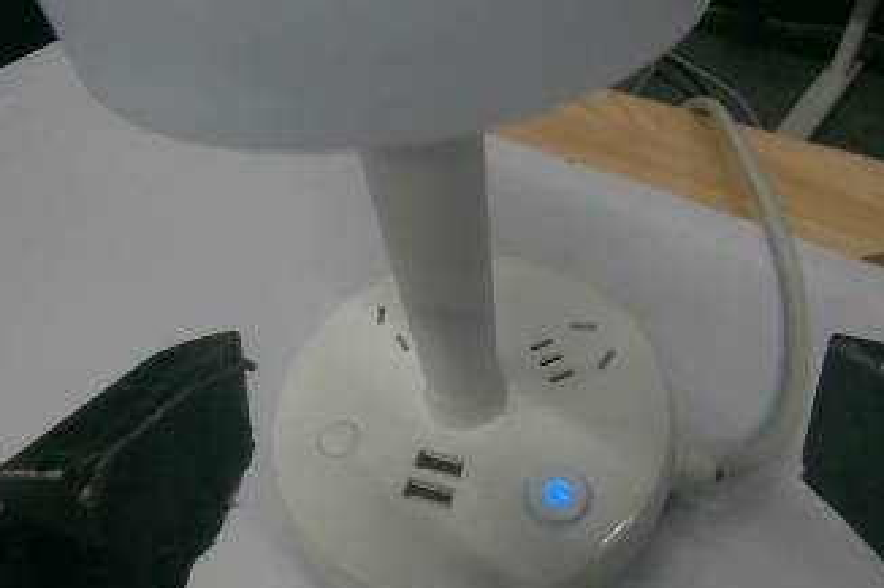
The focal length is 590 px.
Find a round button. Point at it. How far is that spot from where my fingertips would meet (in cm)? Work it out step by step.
Where the fingertips would meet: pixel (512, 359), depth ~ 11.2 cm
Round button: pixel (557, 486), depth ~ 15.1 cm
Forward = object depth - fingertip depth = 15.1 - 11.2 = 3.9 cm
Right of the fingertips ~ 1.5 cm
Down from the fingertips ~ 3.5 cm
Straight-line distance = sqrt(forward**2 + right**2 + down**2) = sqrt(3.9**2 + 1.5**2 + 3.5**2) = 5.5 cm
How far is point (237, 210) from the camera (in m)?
0.285
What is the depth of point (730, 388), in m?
0.199
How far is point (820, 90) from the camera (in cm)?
134.7
